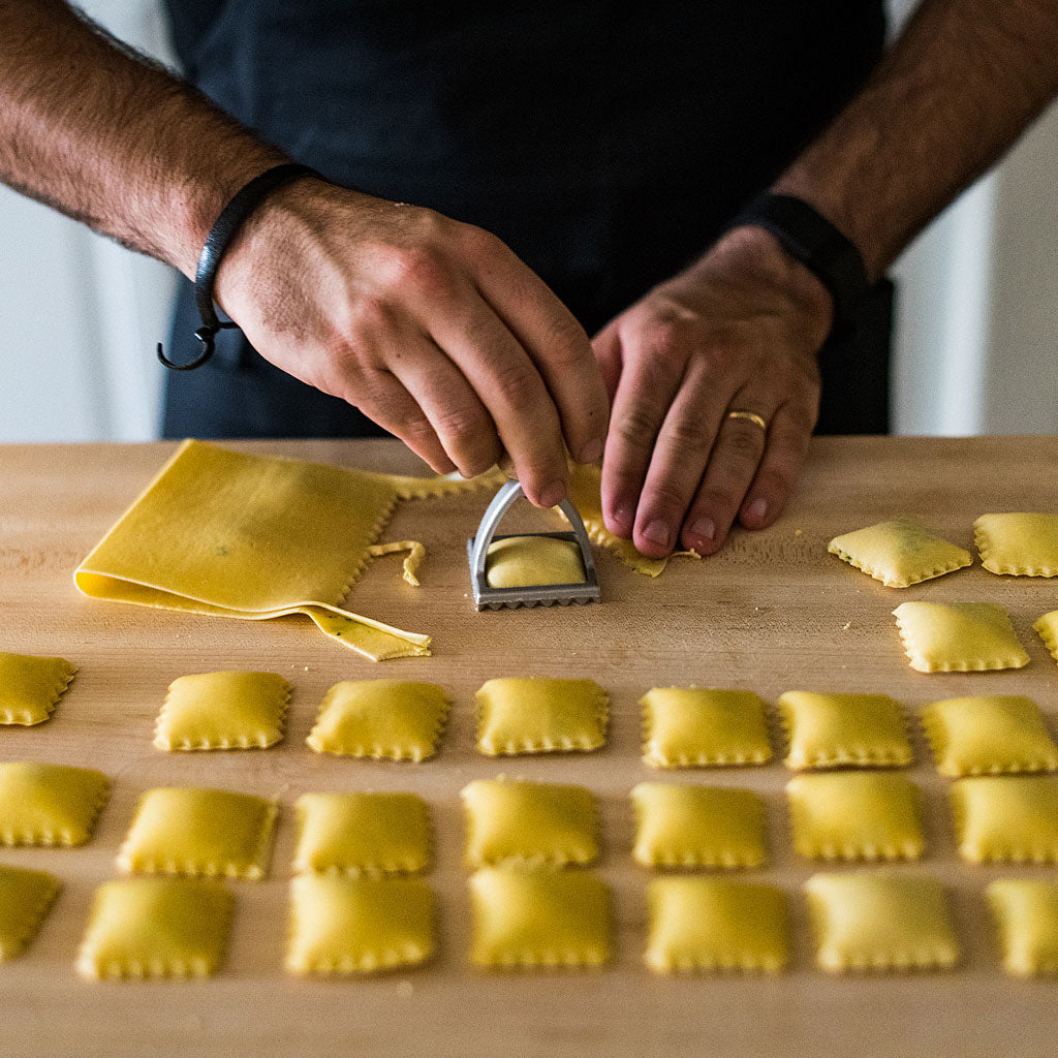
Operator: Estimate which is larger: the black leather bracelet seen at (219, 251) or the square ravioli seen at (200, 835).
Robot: The black leather bracelet.
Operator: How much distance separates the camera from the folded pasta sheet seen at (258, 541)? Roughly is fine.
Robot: About 67 centimetres.
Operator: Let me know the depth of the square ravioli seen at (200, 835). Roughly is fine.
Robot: About 54 centimetres.
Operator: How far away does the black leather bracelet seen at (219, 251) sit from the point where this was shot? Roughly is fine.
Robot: About 64 centimetres.
